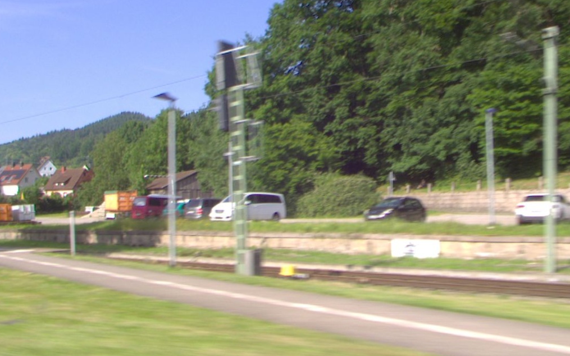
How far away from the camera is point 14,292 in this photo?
38.9 feet

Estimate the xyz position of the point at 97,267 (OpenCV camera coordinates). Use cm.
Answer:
(-546, 252, 1634)

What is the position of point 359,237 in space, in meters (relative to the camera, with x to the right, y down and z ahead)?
(3.36, 2.59, 24.48)

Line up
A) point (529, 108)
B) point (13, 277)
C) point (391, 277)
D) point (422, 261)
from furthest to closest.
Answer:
point (529, 108) → point (422, 261) → point (391, 277) → point (13, 277)

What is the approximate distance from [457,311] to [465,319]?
0.45 metres

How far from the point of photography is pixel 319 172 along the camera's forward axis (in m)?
52.3

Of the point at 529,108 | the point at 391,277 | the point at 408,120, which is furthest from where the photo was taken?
the point at 408,120

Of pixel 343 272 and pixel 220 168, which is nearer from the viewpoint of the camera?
pixel 343 272

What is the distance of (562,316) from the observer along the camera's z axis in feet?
28.5

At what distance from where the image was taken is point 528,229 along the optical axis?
2076 cm

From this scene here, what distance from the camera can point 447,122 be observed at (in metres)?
52.0

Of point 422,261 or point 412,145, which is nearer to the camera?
point 422,261

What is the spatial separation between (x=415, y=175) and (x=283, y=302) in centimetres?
4994

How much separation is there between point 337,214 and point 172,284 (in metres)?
33.7

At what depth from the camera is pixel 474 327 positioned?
7178 mm

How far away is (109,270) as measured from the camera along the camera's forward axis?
15324 mm

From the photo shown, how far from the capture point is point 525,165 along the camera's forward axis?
150 ft

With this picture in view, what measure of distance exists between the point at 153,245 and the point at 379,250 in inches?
614

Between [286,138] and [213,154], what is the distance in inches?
310

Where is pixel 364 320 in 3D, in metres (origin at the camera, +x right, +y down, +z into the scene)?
(1.13, 1.95, 7.63)

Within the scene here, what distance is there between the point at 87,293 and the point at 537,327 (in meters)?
8.32

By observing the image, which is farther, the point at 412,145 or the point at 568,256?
the point at 412,145

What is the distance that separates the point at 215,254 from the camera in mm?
26422
